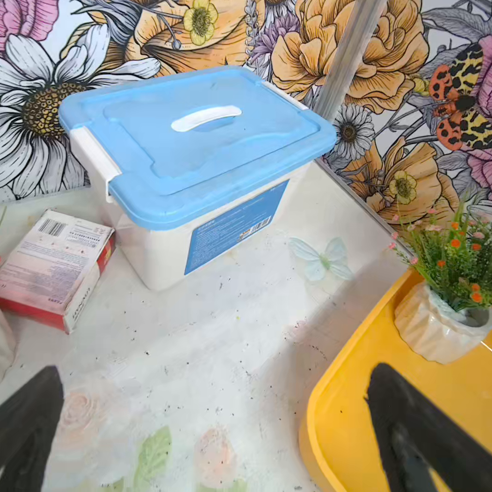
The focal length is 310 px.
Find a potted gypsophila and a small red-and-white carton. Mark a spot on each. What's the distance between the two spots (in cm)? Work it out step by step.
Potted gypsophila: pixel (462, 260), depth ≈ 38.4 cm
Small red-and-white carton: pixel (42, 285), depth ≈ 37.2 cm
Difference across the image ≈ 51.2 cm
Depth difference = 38.4 − 37.2 = 1.2 cm
Straight-line distance = √(difference across the image² + depth difference²) = √(51.2² + 1.2²) = 51.2 cm
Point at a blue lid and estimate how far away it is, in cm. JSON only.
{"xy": [202, 134], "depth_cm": 39.6}
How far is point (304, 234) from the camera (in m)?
0.565
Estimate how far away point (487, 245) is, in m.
0.376
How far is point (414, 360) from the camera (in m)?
0.438
